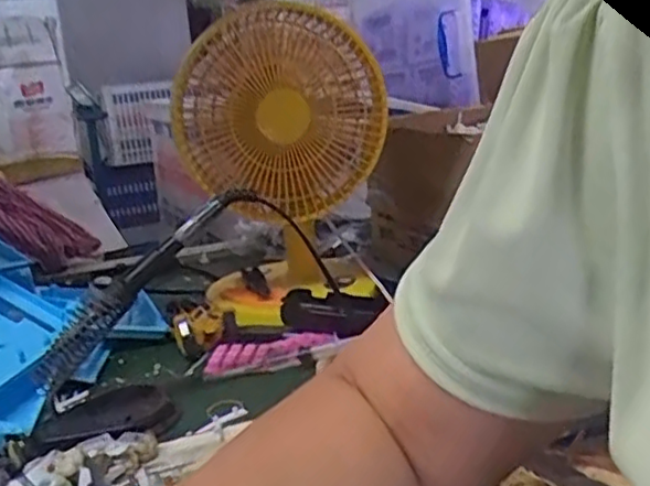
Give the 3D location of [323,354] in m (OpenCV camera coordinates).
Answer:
(-0.001, 0.102, 0.662)

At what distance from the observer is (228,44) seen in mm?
717

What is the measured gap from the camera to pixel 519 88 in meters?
0.270

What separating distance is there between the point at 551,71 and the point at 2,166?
172.6 centimetres

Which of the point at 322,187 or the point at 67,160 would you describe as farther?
the point at 67,160

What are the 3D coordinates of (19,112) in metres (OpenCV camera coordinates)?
(-0.763, -0.325, 1.786)

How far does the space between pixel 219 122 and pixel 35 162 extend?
1.320 m

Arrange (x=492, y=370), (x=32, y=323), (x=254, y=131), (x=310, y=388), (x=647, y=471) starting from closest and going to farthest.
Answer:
(x=647, y=471) < (x=492, y=370) < (x=310, y=388) < (x=32, y=323) < (x=254, y=131)

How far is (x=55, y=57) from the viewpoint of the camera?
6.842ft

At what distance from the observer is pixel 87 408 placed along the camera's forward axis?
0.602 meters

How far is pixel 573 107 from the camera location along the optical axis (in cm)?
25.5

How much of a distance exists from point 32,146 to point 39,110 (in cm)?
9.4

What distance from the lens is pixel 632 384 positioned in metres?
0.248

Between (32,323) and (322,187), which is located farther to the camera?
(322,187)

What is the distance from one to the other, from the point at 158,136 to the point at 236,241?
0.952 metres

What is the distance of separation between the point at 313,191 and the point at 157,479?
361mm

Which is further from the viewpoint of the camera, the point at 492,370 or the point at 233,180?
the point at 233,180

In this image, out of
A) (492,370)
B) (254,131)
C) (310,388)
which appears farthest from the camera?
(254,131)

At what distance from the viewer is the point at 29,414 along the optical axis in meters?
0.585

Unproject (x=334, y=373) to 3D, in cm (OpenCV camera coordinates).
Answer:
(0.5, 6.3, 35.2)

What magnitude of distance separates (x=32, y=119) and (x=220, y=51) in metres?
1.308

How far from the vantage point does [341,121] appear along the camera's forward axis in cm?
77.1

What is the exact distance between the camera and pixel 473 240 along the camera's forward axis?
0.274 m
